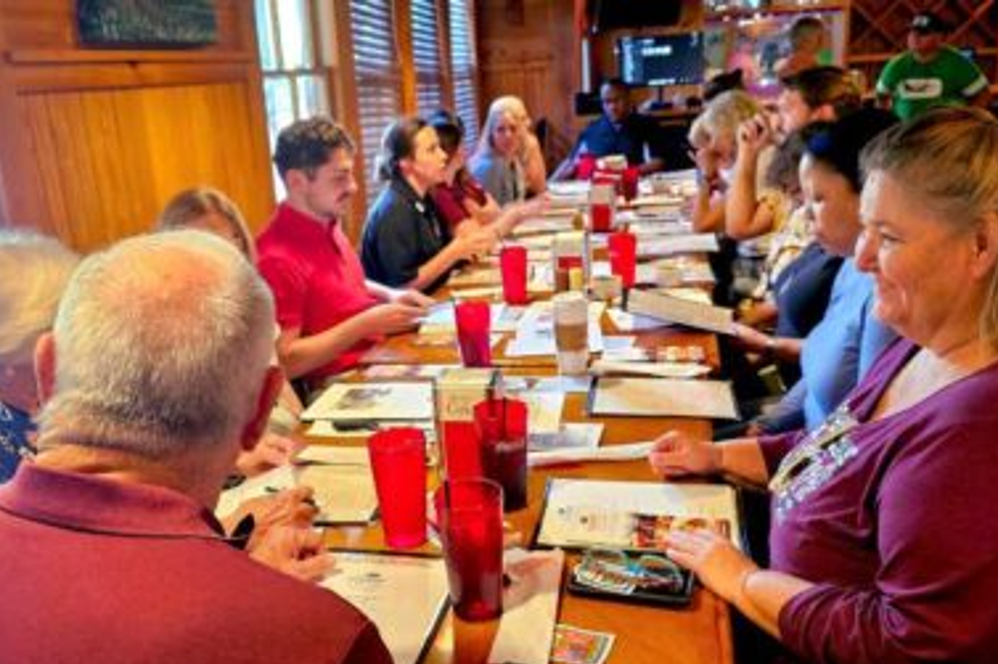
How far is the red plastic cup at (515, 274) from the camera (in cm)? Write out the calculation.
Edge pixels: (513, 244), (514, 305)
Real size ≈ 16.6 cm
Apparent size = √((514 − 513)² + (305 − 244)²) = 61 px
Focal length ≈ 860 px
Depth = focal length × real size ÷ apparent size = 860 × 16.6 ÷ 61 = 234.0 cm
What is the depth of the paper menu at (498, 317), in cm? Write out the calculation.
Edge pixels: (422, 319), (519, 317)
Real size ≈ 25.4 cm
Apparent size = √((519 − 422)² + (319 − 317)²) = 97 px
Depth = focal length × real size ÷ apparent size = 860 × 25.4 ÷ 97 = 225.2 cm
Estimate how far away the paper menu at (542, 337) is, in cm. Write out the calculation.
Edge pixels: (504, 348), (604, 343)
Real size ≈ 23.6 cm
Apparent size = √((604 − 504)² + (348 − 343)²) = 100 px
Depth = focal length × real size ÷ apparent size = 860 × 23.6 ÷ 100 = 203.0 cm
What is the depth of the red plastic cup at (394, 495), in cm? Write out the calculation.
Edge pixels: (396, 426), (401, 550)
Real size ≈ 16.2 cm
Apparent size = √((401 − 396)² + (550 − 426)²) = 124 px
Depth = focal length × real size ÷ apparent size = 860 × 16.2 ÷ 124 = 112.4 cm
